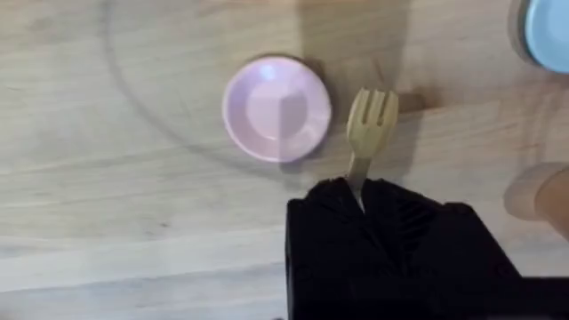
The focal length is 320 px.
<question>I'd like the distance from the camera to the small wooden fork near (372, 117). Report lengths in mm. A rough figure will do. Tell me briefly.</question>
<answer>Measured from the camera, the small wooden fork near (372, 117) is 190 mm away.</answer>
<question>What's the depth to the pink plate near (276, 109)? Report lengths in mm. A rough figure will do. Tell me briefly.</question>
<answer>From where the picture was taken, the pink plate near (276, 109) is about 242 mm away.</answer>
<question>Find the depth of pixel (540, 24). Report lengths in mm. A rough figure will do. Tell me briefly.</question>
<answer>The z-distance from the camera to pixel (540, 24) is 209 mm.</answer>
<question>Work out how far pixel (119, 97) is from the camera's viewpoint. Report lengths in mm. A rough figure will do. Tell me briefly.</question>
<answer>Seen from the camera, pixel (119, 97) lies at a depth of 247 mm.</answer>
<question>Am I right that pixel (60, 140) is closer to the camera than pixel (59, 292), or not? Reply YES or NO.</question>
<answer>YES</answer>
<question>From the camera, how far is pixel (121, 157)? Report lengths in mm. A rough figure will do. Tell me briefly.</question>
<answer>From the lens, pixel (121, 157) is about 273 mm away.</answer>
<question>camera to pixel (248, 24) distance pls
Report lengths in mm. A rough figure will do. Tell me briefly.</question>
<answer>The estimated depth of pixel (248, 24) from the camera is 219 mm.</answer>
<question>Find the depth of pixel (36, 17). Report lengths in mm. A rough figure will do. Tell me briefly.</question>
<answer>Looking through the camera, pixel (36, 17) is about 220 mm away.</answer>
